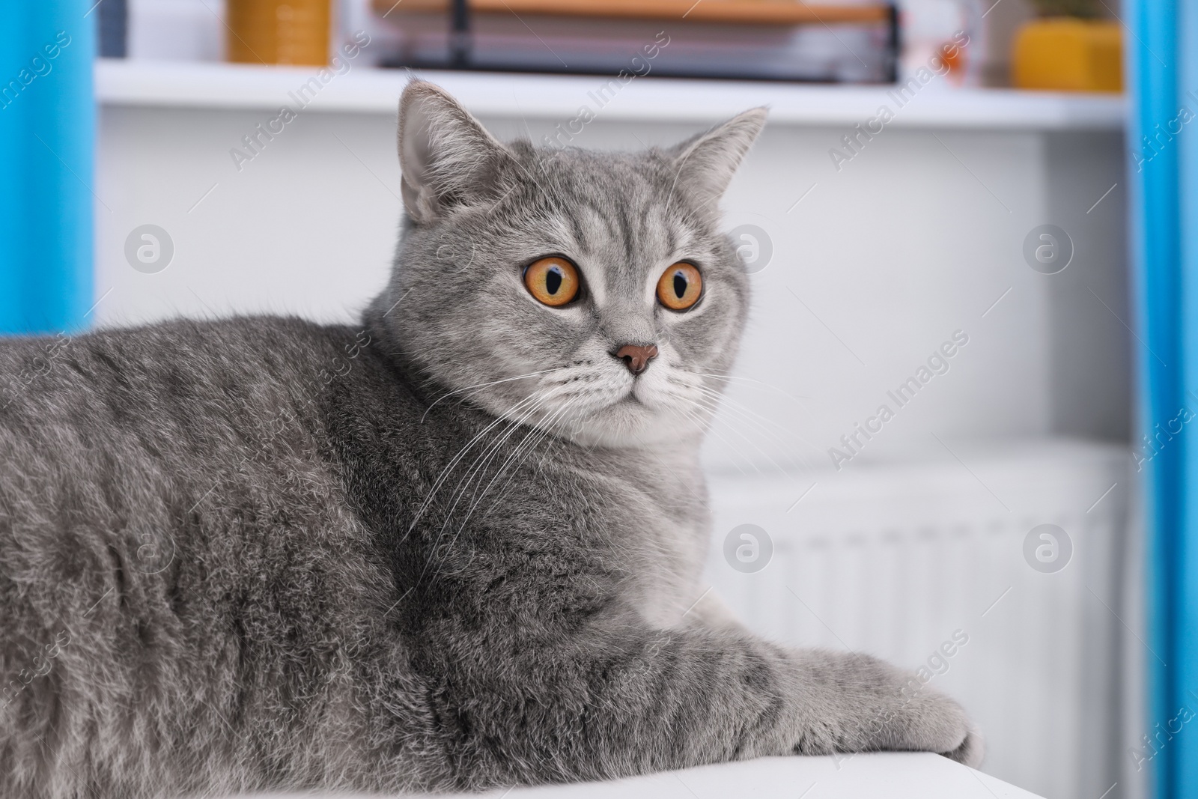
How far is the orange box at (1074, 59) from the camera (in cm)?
134.9
